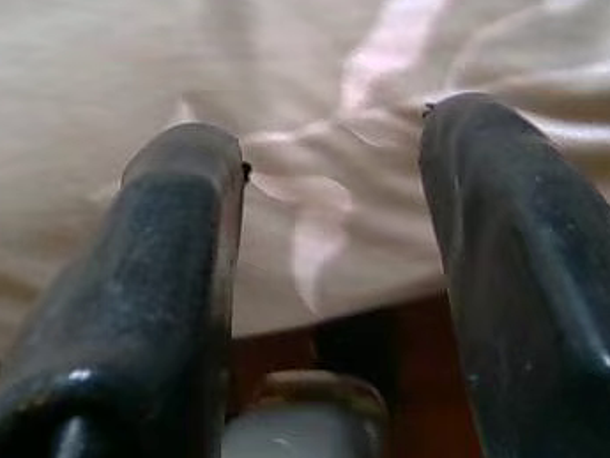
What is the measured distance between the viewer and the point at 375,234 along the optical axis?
256 millimetres

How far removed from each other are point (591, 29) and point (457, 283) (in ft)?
0.576

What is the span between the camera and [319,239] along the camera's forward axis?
259 millimetres

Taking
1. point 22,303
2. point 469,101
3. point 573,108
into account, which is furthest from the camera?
point 22,303

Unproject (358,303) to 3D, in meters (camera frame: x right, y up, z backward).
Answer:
(0.020, -0.028, -0.269)

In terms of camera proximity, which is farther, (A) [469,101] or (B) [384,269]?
(B) [384,269]

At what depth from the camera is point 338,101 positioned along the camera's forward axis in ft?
0.798

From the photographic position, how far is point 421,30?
236 millimetres

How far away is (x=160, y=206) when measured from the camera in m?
0.070

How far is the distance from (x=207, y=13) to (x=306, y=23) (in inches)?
1.40

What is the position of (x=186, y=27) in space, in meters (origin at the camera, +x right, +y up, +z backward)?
(-0.042, 0.072, -0.248)

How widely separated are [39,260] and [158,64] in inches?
3.47

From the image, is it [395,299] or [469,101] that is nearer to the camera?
[469,101]

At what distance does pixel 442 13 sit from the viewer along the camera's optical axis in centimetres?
23.5

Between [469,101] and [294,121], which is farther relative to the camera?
[294,121]

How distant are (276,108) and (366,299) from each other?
79 mm

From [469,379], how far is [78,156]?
20.7cm

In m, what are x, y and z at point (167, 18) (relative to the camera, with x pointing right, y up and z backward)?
(-0.049, 0.075, -0.249)

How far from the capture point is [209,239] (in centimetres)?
6.9

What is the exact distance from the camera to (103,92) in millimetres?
253

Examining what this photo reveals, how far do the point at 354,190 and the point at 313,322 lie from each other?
0.057 meters

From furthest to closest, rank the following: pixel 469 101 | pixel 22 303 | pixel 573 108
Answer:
pixel 22 303, pixel 573 108, pixel 469 101

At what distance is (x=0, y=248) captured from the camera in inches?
10.64
